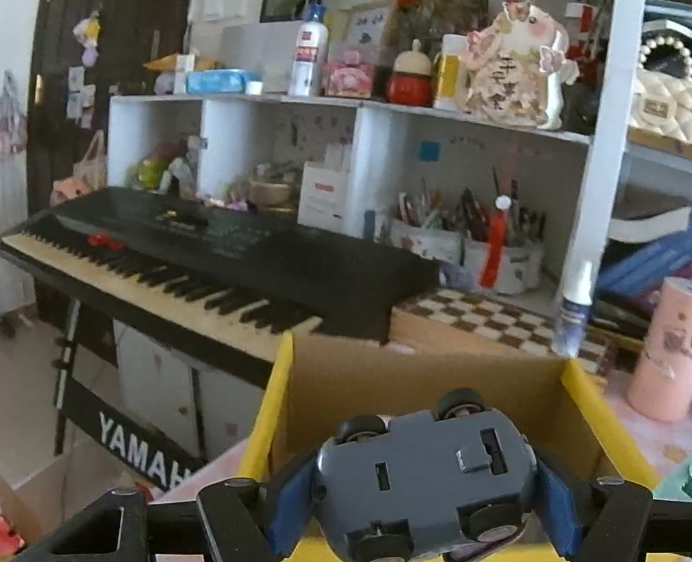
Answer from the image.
Input: Give a pixel on the grey toy car, and its distance along the optical axis in centimetres. If it isn't there, say 'NOT_FOUND'.
Output: (426, 489), 11.8 cm
Input: The spot at (467, 306) and the spot at (116, 71): which is further from the camera?
Output: The spot at (116, 71)
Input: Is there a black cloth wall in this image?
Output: No
